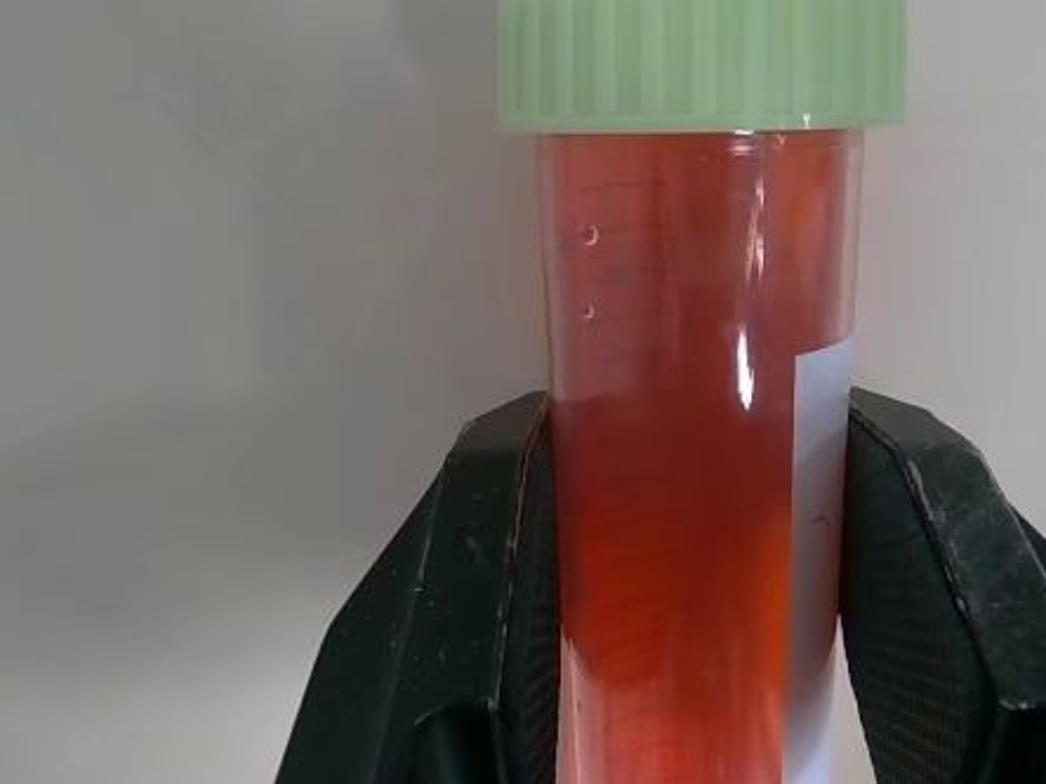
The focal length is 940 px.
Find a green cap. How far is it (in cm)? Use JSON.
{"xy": [710, 43], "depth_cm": 7.2}
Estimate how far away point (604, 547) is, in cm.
8.8
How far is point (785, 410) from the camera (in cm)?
8.2
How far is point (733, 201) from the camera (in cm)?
7.9
